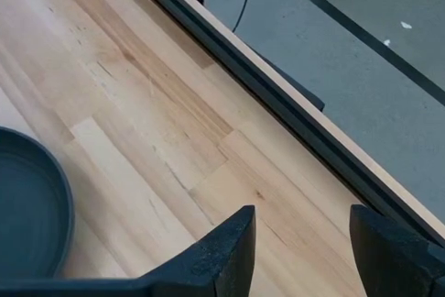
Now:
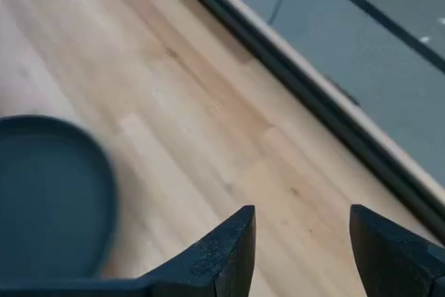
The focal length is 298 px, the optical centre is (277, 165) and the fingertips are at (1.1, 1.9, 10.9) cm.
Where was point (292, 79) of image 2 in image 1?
[254, 82]
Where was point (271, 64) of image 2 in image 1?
[233, 68]
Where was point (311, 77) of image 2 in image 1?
[274, 80]
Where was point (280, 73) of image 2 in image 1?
[242, 77]
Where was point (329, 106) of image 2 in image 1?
[291, 109]
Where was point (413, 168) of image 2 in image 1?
[373, 167]
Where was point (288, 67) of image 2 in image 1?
[251, 71]
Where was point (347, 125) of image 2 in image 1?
[309, 126]
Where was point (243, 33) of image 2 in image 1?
[204, 37]
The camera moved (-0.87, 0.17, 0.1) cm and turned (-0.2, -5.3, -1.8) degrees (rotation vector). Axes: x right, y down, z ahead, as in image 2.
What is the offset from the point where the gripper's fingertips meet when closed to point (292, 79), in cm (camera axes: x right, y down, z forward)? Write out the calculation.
Match in image 1: (254, 82)
Lens distortion: small
With the camera's turn undone = (254, 82) rotated by (0.2, 5.3, 1.8) degrees = (284, 81)
Shift in x = 284 - 292 = -8 px, too small to triangulate
Depth by eye ~ 29.7 cm
Right of the camera = (x - centre x) * depth / focal length = (292 - 277) * 29.7 / 298 = 1.5 cm
Down from the camera = (y - centre y) * depth / focal length = (79 - 165) * 29.7 / 298 = -8.6 cm
From the fingertips = (right, down, depth) - fingertips = (1.5, -8.6, 29.7) - (1.1, 1.9, 10.9) = (0.4, -10.5, 18.8) cm
If I closed now, would that point be between the fingertips? no
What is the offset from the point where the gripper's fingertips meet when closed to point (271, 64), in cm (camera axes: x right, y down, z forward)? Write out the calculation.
Match in image 1: (233, 68)
Lens distortion: small
With the camera's turn undone = (233, 68) rotated by (0.2, 5.3, 1.8) degrees = (264, 67)
Shift in x = 264 - 271 = -7 px, too small to triangulate
Depth by eye ~ 30.9 cm
Right of the camera = (x - centre x) * depth / focal length = (271 - 277) * 30.9 / 298 = -0.6 cm
Down from the camera = (y - centre y) * depth / focal length = (64 - 165) * 30.9 / 298 = -10.5 cm
From the fingertips = (right, down, depth) - fingertips = (-0.6, -10.5, 30.9) - (1.1, 1.9, 10.9) = (-1.7, -12.4, 20.0) cm
If I closed now, would that point be between the fingertips? no
